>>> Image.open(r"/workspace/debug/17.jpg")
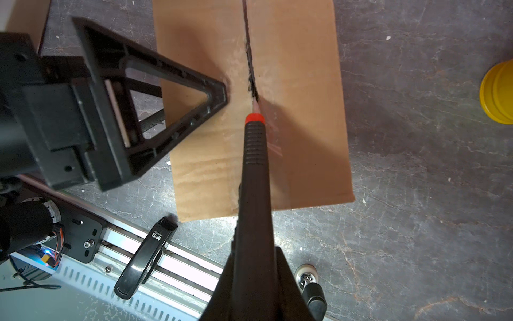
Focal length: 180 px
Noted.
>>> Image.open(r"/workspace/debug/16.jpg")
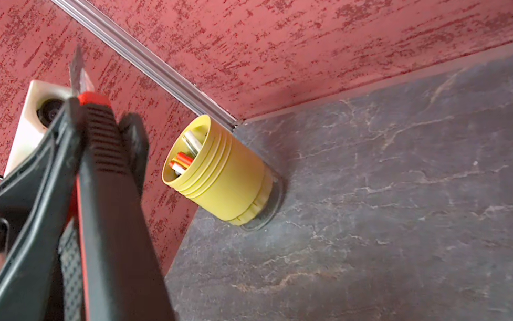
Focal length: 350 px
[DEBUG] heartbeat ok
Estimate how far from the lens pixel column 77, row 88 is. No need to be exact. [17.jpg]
7 cm
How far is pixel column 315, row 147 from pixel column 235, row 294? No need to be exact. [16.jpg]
23 cm
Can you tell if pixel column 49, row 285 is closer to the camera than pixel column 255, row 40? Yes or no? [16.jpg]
yes
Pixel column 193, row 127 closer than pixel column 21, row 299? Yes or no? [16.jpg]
no
